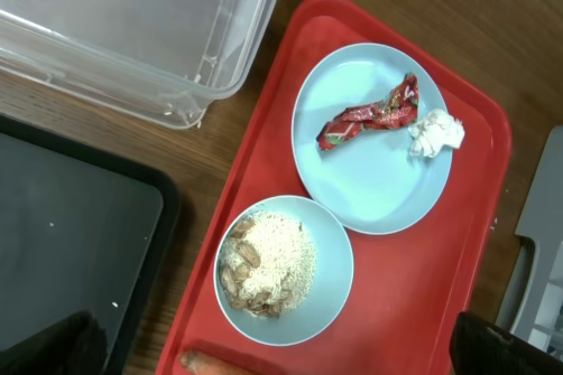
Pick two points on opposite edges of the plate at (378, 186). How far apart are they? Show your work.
Actual size ≈ 18.4 cm
Opposite edges: (358, 43), (382, 233)
Apparent size = √((382 - 358)² + (233 - 43)²) = 192 px
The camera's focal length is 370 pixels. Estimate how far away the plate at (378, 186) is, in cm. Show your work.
Distance = focal length · actual size / apparent size = 370 · 18.4 / 192 = 35.5 cm
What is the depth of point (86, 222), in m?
0.28
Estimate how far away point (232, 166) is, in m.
0.31
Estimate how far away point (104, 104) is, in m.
0.28
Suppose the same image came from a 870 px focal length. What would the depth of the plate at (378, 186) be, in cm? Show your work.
Distance = focal length · actual size / apparent size = 870 · 18.4 / 192 = 83.4 cm
